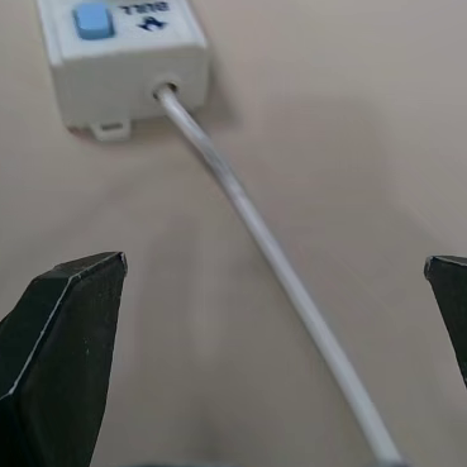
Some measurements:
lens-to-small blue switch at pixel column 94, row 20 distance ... 17.8 centimetres
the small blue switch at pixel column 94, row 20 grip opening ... 1.3 centimetres
